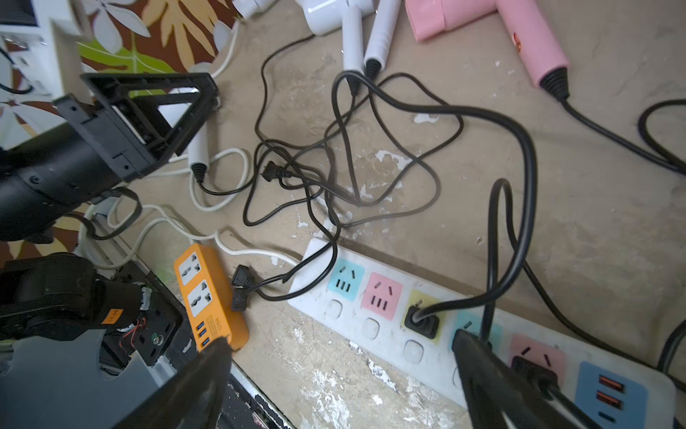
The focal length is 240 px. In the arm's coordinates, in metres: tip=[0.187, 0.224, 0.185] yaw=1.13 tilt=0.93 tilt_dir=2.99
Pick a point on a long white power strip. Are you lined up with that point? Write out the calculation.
Long white power strip: at (360, 301)
Spot straight below the gripper: (400, 338)
Offset right in the picture ~ -0.037 m
Offset up in the picture ~ 0.031 m
Picture right, in the arm's axes = (cos(yaw), sin(yaw)) = (cos(1.13), sin(1.13)) = (0.427, 0.904)
Picture up, in the arm's axes = (-sin(yaw), cos(yaw)) = (-0.904, 0.427)
Move = offset right * picture right + offset up * picture up = -0.037 * (0.427, 0.904) + 0.031 * (-0.904, 0.427) = (-0.044, -0.020) m
Goal = tip + move = (0.187, 0.224) + (-0.044, -0.020) = (0.143, 0.204) m
Length of the move = sqrt((-0.044)**2 + (-0.020)**2) = 0.048 m
Lined up (within 0.02 m)? 0.048 >= 0.02, so no
